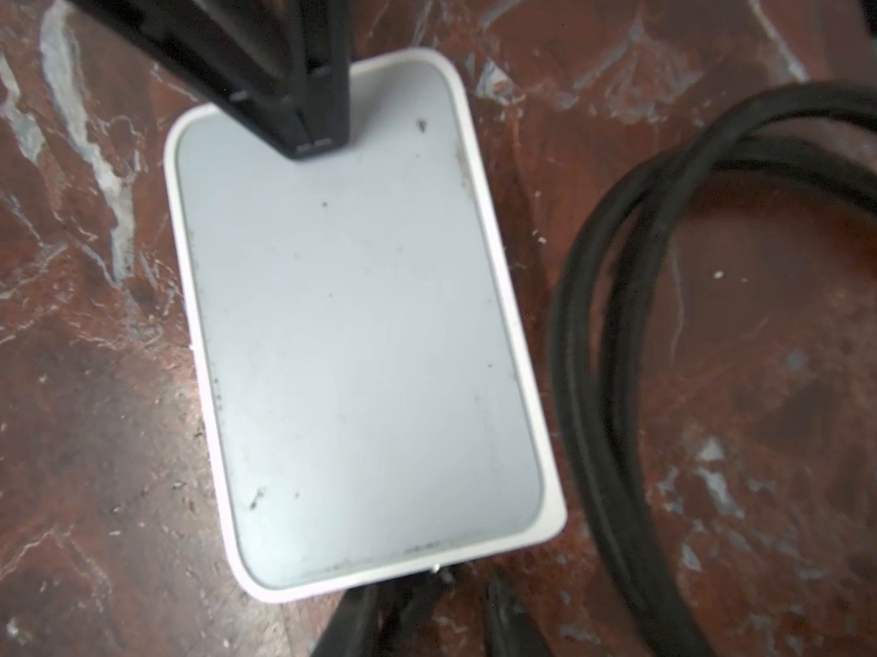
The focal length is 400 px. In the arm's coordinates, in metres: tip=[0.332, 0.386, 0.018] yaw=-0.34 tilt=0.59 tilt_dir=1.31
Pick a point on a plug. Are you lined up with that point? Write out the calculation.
Plug: at (417, 609)
Spot straight below the gripper: (422, 579)
Offset right in the image ~ -0.002 m
Offset up in the image ~ -0.007 m
Image right, in the arm's axes = (cos(yaw), sin(yaw)) = (cos(-0.34), sin(-0.34)) = (0.943, -0.333)
Image up, in the arm's axes = (-sin(yaw), cos(yaw)) = (0.333, 0.943)
Move = offset right * image right + offset up * image up = -0.002 * (0.943, -0.333) + (-0.007) * (0.333, 0.943) = (-0.004, -0.006) m
New position = tip + move = (0.332, 0.386) + (-0.004, -0.006) = (0.328, 0.380) m
Length of the move = sqrt((-0.004)**2 + (-0.006)**2) = 0.007 m
Lined up (within 0.02 m)? 0.007 < 0.02, so yes
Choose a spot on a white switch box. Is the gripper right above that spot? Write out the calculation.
White switch box: at (364, 335)
Spot straight below the gripper: (422, 579)
Offset right in the image ~ -0.011 m
Offset up in the image ~ 0.053 m
Image right, in the arm's axes = (cos(yaw), sin(yaw)) = (cos(-0.34), sin(-0.34)) = (0.943, -0.333)
Image up, in the arm's axes = (-sin(yaw), cos(yaw)) = (0.333, 0.943)
Move = offset right * image right + offset up * image up = -0.011 * (0.943, -0.333) + 0.053 * (0.333, 0.943) = (0.007, 0.054) m
New position = tip + move = (0.332, 0.386) + (0.007, 0.054) = (0.339, 0.440) m
Length of the move = sqrt(0.007**2 + 0.054**2) = 0.054 m
Lined up (within 0.02 m)? 0.054 >= 0.02, so no
